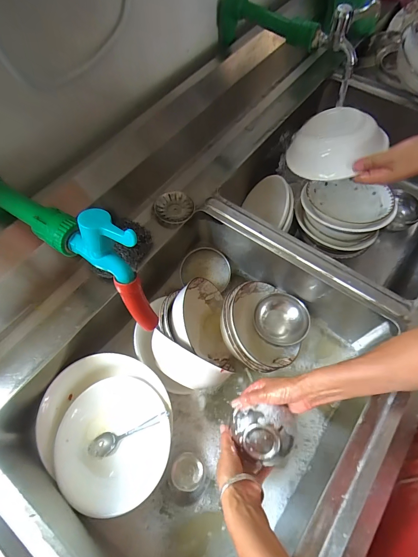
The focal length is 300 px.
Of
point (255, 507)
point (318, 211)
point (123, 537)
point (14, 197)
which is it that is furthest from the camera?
point (318, 211)

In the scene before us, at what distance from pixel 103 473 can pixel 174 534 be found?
0.470 feet

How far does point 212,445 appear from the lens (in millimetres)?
513

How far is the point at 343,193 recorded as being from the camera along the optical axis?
676 millimetres

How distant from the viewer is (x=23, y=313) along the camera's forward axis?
468 millimetres

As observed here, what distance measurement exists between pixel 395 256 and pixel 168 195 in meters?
0.597

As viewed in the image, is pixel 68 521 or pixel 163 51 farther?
pixel 163 51

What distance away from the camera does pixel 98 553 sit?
0.396 metres

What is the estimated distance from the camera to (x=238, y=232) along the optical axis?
0.560 m

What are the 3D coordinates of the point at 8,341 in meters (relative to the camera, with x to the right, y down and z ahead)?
(-0.301, 0.095, 0.455)

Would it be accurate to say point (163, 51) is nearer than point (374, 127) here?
No

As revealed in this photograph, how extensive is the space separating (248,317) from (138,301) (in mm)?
359

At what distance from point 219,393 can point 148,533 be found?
0.231m

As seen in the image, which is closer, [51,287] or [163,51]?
[51,287]

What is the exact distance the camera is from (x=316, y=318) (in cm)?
62.3

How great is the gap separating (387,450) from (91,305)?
1.520 ft

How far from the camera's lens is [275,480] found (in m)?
0.493

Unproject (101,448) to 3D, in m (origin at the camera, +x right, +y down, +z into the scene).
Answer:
(-0.179, 0.283, 0.502)

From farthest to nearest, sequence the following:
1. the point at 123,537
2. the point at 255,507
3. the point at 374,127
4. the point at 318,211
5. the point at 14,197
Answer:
the point at 318,211, the point at 374,127, the point at 123,537, the point at 255,507, the point at 14,197

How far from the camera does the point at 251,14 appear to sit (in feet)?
1.614

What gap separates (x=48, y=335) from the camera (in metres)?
0.462

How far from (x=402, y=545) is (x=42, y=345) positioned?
567mm

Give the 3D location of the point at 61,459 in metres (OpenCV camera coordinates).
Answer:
(-0.236, 0.289, 0.482)
